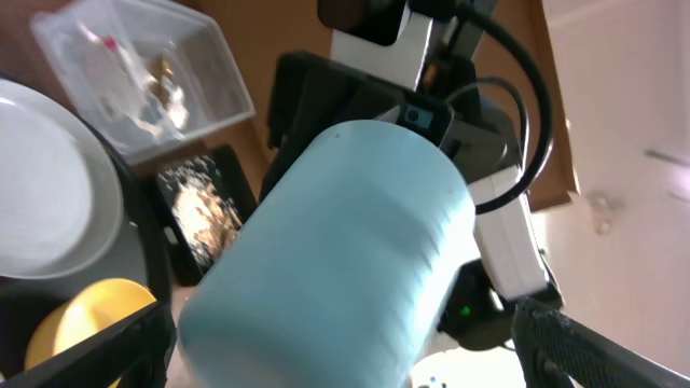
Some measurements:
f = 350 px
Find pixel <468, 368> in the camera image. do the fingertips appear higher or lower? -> The fingertips are higher in the camera image.
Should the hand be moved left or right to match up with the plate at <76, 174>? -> Pretty sure it's left.
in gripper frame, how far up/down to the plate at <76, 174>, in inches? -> Shift 2.9 in down.
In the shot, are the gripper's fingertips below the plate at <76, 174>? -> Yes.
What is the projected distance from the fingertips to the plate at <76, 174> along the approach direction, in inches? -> Looks like 10.8 in.
